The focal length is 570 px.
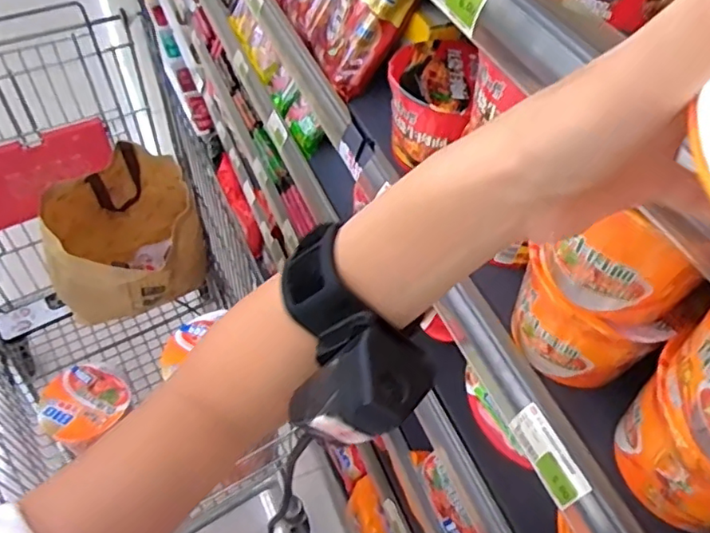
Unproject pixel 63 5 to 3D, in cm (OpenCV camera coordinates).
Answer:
(-50.5, -45.1, 99.6)

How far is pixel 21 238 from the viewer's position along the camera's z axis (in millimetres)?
1145

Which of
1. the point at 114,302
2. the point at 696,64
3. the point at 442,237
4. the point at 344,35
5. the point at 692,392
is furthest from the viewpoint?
the point at 114,302

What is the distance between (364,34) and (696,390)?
21.10 inches

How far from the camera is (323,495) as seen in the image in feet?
4.529

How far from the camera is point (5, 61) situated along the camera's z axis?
98.7cm

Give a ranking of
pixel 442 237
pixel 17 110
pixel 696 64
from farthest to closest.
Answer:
pixel 17 110
pixel 442 237
pixel 696 64

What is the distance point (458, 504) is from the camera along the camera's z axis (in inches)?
31.59

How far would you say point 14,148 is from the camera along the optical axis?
1063 millimetres

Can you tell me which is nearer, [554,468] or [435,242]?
[435,242]

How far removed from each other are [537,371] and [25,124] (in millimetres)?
1006

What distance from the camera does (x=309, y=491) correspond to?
138.5 centimetres

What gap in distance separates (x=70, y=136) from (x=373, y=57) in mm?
686

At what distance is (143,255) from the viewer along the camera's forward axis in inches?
49.33

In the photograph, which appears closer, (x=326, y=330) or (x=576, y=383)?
(x=326, y=330)

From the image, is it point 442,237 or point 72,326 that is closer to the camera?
point 442,237

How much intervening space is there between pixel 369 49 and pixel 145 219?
2.337ft

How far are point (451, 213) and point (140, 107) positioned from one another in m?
1.098

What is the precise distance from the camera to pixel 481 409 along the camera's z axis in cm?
70.5

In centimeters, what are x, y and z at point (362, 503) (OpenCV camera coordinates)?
(1.5, 47.9, 116.1)

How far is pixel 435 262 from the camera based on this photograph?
0.721 feet

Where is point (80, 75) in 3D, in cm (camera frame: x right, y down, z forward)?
(-50.6, -35.3, 106.3)

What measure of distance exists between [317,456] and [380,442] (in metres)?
0.346
